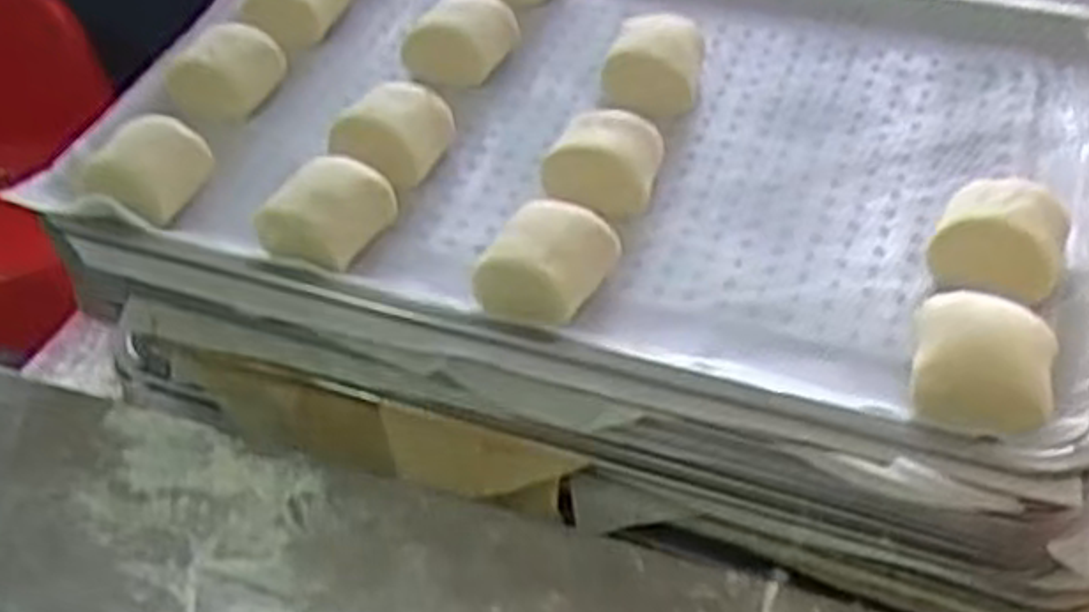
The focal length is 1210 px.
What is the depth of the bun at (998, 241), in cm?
63.0
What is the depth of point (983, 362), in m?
0.55
